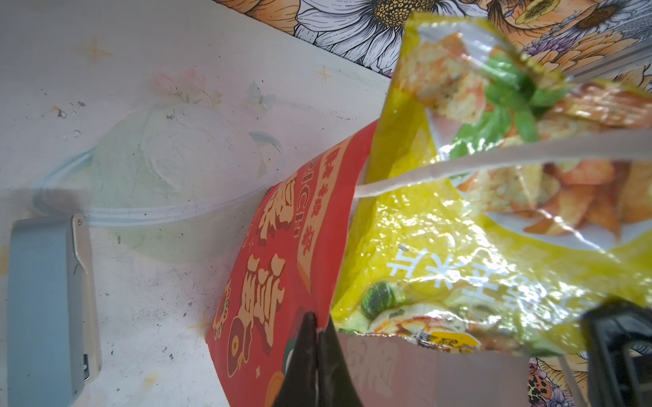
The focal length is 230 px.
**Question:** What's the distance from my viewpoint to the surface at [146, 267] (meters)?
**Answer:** 0.259 m

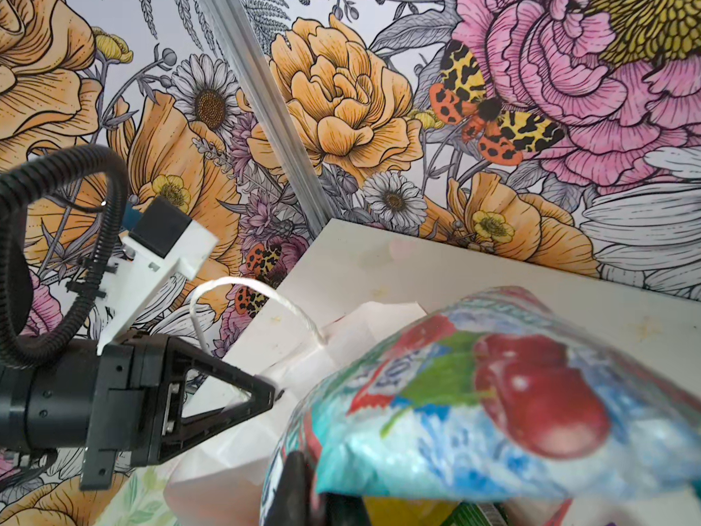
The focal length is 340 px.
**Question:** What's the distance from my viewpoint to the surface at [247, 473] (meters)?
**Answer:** 0.228 m

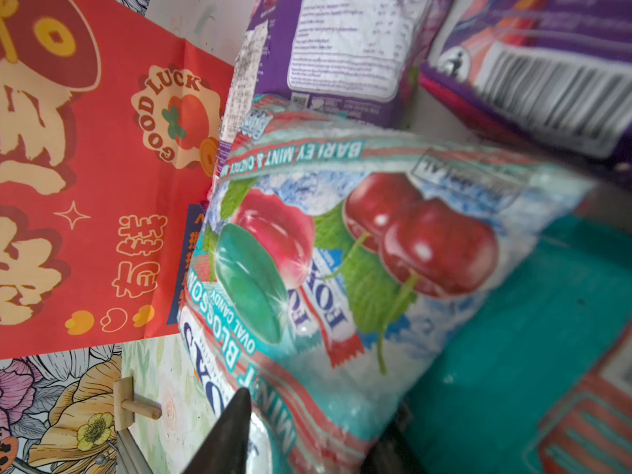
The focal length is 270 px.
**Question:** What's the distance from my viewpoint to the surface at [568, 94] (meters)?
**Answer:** 0.065 m

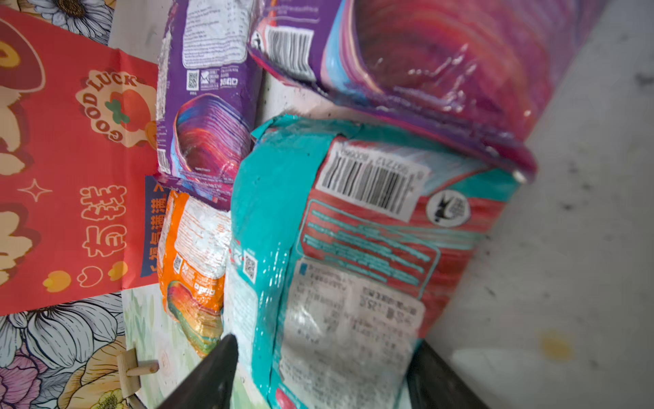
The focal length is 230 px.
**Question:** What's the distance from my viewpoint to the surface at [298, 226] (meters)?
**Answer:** 0.088 m

